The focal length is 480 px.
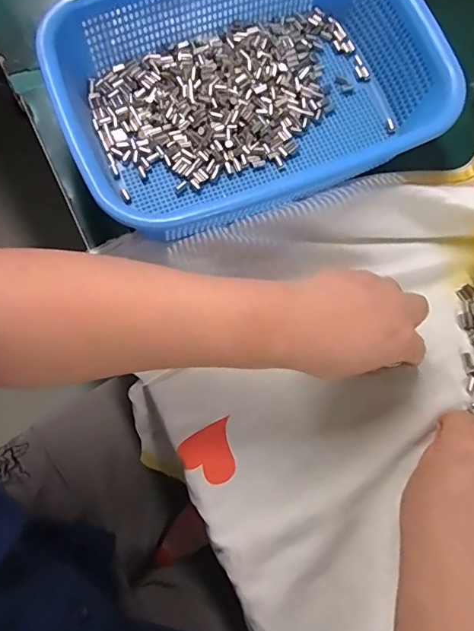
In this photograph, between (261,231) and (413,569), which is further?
(261,231)

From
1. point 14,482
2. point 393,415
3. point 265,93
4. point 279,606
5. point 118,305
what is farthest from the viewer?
point 14,482

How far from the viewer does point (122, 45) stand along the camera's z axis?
398 mm

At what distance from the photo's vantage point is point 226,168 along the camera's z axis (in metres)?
0.40

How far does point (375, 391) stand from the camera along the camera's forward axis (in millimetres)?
373

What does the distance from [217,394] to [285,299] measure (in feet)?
0.39

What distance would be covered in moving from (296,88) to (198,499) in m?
0.35

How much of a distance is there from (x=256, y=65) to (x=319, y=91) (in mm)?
60

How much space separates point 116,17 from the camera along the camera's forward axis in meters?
0.37

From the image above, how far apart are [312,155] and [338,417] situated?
22.1 centimetres

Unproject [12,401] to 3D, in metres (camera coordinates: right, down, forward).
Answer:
(-0.246, 0.094, 0.509)

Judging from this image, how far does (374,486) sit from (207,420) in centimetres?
13.3

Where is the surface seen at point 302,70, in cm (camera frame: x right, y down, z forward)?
(5.7, -21.8, 42.6)

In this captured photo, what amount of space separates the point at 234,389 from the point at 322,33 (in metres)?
0.33

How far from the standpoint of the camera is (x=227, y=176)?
0.40 metres

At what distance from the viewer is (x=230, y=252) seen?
1.250ft

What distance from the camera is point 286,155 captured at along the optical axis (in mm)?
410

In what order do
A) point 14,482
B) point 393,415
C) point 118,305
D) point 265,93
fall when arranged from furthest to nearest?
point 14,482, point 265,93, point 393,415, point 118,305

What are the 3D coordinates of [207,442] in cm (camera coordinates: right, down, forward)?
(-2.3, 9.6, 35.7)

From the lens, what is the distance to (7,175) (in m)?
1.39

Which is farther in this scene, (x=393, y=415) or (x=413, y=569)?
(x=393, y=415)

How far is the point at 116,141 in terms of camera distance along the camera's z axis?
395mm

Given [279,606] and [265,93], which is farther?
[265,93]
